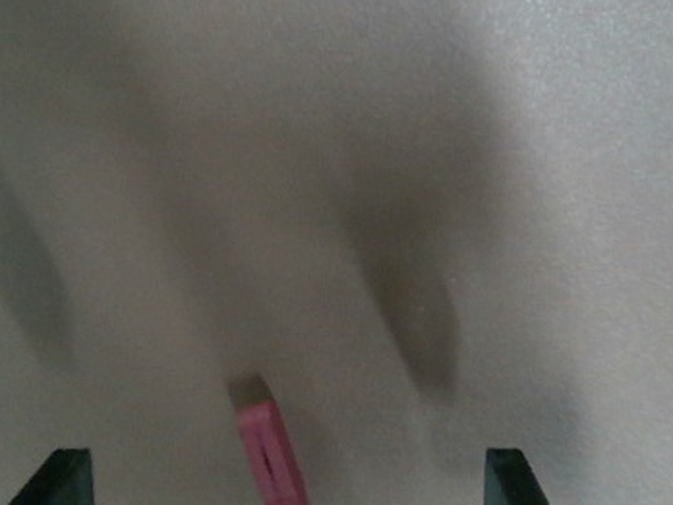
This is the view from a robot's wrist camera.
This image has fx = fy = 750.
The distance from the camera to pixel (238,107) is 15cm.
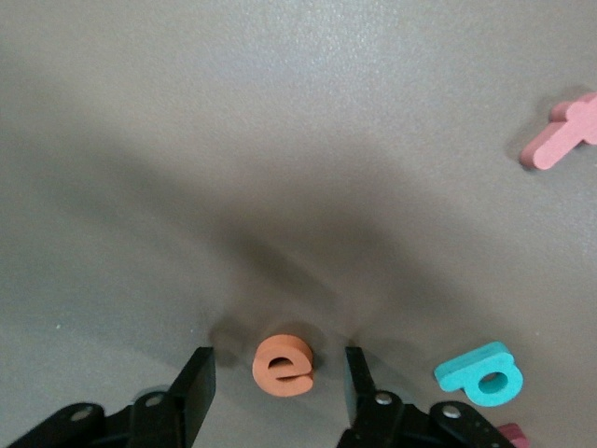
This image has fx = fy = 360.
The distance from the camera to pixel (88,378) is 16cm.
